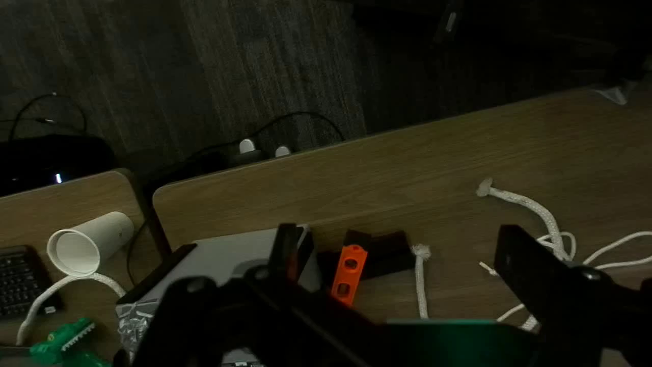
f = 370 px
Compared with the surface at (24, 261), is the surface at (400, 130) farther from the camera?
Nope.
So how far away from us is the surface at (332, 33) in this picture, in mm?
The surface at (332, 33) sits about 1156 mm away.
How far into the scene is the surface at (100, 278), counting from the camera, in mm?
It's roughly 703 mm from the lens.
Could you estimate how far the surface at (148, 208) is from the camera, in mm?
Roughly 686 mm from the viewpoint.
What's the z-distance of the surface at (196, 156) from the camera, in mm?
That's 1355 mm.
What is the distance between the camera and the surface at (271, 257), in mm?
Around 130 mm.
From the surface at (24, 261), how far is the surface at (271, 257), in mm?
roughly 819 mm
